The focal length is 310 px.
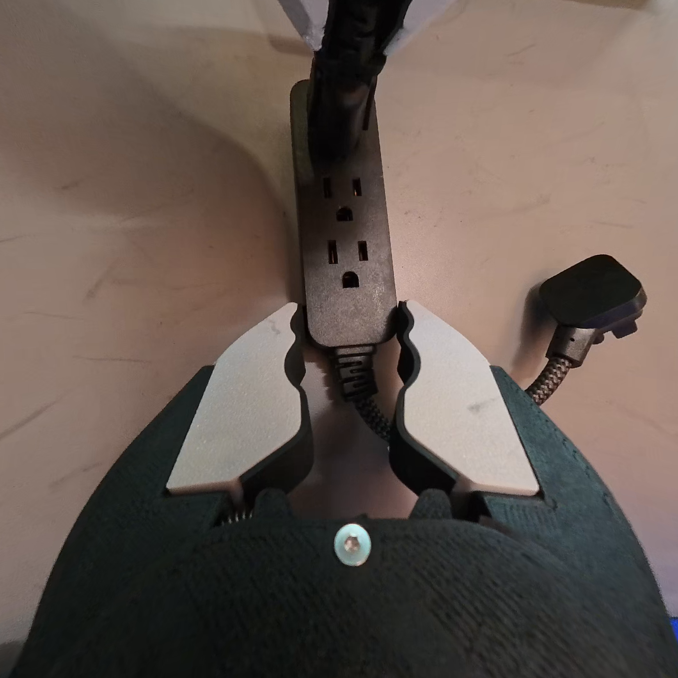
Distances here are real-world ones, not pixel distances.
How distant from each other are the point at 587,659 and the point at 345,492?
11.2cm

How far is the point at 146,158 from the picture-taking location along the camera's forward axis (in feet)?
0.48

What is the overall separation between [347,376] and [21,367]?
0.429ft

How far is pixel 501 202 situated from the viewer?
167 millimetres

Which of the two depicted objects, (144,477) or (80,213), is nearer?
(144,477)

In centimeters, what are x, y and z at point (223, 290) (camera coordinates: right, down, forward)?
(-5.2, -2.3, 14.5)

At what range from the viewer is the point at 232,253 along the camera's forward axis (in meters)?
0.15

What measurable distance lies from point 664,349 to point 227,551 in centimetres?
23.9

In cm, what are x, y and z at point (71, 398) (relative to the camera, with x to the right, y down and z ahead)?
(-10.8, 2.3, 13.4)

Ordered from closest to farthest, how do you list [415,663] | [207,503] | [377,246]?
1. [415,663]
2. [207,503]
3. [377,246]

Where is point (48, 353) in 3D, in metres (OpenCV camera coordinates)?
(-0.118, 0.005, 0.134)

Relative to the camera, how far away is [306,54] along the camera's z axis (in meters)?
0.16

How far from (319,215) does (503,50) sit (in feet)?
0.55

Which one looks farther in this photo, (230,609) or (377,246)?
(377,246)

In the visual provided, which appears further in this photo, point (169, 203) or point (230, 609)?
point (169, 203)

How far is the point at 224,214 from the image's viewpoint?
148 mm

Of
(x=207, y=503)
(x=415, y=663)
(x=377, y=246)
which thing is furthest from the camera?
(x=377, y=246)

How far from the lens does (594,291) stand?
0.14m

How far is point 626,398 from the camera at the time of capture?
0.547ft

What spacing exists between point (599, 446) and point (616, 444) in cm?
1.1

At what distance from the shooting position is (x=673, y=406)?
17.0 centimetres

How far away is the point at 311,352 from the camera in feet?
0.48

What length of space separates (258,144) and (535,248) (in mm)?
156
